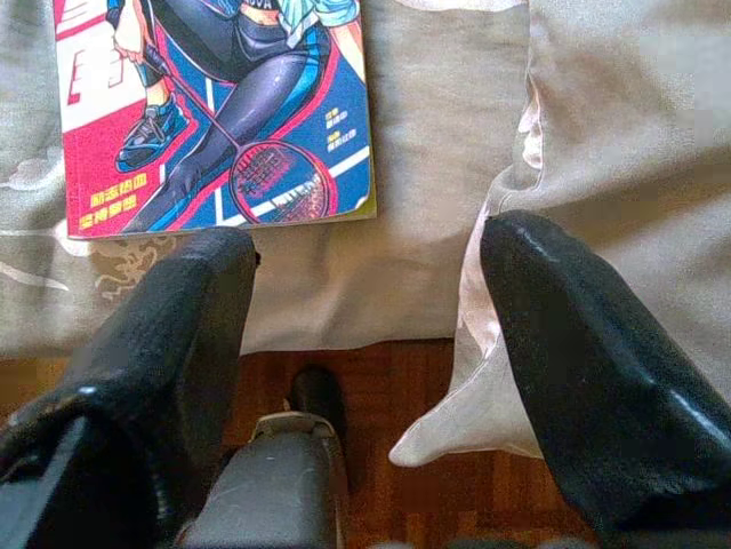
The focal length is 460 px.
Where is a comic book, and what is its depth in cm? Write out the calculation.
Pixel: (216, 109)
Endpoints: (62, 120), (367, 99)
Size in pixels = sqrt((367 - 62)^2 + (120 - 99)^2) = 306 px
Physical size: about 15.4 cm
Distance from the camera = focal length * physical size / size in pixels = 460 * 15.4 / 306 = 23.2 cm
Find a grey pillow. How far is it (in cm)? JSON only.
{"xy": [617, 116], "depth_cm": 14.8}
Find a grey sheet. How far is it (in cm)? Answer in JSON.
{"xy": [434, 148], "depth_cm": 22.7}
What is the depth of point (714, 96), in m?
0.129
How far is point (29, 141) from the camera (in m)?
0.233
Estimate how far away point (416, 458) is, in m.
0.227
